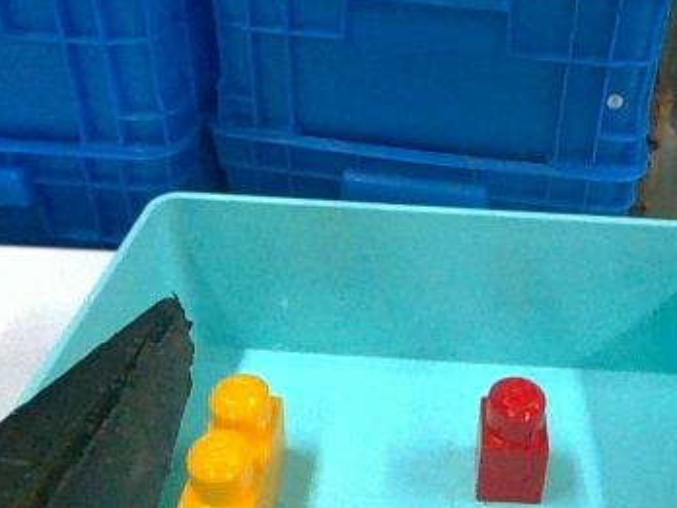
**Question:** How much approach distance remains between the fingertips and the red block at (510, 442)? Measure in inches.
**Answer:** The approach depth from the fingertips to the red block at (510, 442) is about 6.4 inches.

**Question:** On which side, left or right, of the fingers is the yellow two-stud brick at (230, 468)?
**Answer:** Relative to the gripper, the yellow two-stud brick at (230, 468) is on the left.

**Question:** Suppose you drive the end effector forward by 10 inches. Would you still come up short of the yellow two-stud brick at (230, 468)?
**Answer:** no

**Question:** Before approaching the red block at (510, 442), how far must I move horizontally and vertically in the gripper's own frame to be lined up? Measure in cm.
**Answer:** The alignment correction needed for the red block at (510, 442) in the gripper frame is 2.1 centimetres to the right and 21.6 centimetres down.

